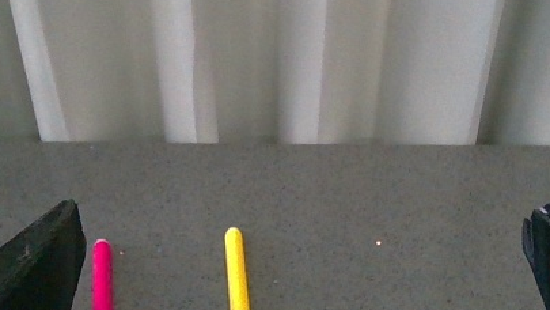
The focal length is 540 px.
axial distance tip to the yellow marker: 238 millimeters.
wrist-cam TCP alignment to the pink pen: Left: 139 millimeters / down: 294 millimeters.
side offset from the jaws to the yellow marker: Left: 20 millimeters.
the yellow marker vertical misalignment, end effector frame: Down: 293 millimeters.
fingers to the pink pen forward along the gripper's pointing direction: 255 millimeters.
